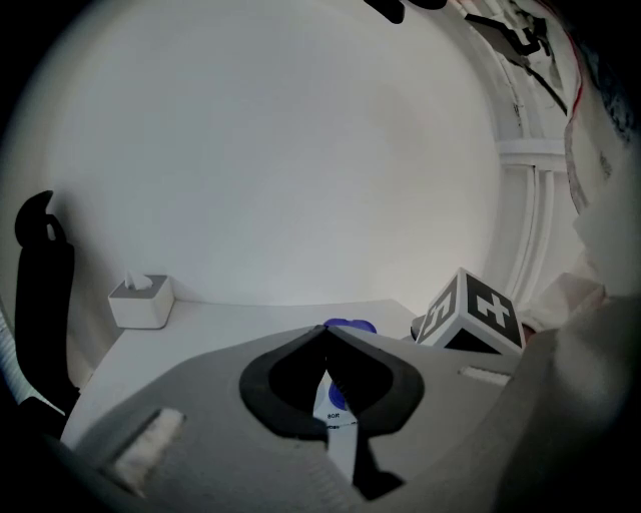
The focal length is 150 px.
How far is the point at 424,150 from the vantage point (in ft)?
1.38

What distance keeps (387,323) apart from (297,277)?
11.48 inches

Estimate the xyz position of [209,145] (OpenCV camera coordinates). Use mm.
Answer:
(-238, -233, 238)

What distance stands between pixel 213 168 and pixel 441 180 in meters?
0.76

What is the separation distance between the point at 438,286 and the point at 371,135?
741 millimetres

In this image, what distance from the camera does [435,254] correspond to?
0.57m

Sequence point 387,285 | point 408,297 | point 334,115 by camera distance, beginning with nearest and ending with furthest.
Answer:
point 334,115 → point 387,285 → point 408,297

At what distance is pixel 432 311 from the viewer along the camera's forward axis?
0.13 meters

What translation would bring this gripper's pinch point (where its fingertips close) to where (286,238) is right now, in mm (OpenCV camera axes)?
(-91, -90, 247)

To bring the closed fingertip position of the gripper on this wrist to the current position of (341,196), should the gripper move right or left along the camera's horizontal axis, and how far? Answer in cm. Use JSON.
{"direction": "right", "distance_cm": 4.3}

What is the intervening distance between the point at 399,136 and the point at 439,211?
1.121 ft

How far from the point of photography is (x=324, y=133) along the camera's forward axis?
1.018ft

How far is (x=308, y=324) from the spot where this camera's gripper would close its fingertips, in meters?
0.27

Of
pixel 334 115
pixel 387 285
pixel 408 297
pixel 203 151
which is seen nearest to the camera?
pixel 203 151

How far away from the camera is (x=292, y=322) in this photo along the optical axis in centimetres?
34.9

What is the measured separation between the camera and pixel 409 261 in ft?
1.71

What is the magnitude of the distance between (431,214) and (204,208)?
72.2 cm

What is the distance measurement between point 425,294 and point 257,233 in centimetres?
73.9

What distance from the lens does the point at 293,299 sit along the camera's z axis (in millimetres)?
411

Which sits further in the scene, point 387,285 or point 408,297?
point 408,297

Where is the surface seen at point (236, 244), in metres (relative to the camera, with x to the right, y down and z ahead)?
(-0.194, -0.021, 0.321)

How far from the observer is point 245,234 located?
0.32 m

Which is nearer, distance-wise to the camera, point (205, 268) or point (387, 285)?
point (205, 268)

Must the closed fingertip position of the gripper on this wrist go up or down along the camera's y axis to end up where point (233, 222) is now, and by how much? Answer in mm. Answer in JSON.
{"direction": "up", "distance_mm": 123}

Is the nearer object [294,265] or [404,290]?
[294,265]

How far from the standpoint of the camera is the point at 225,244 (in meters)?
0.31

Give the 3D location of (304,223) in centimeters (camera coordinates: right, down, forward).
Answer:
(-4.0, -7.4, 36.2)
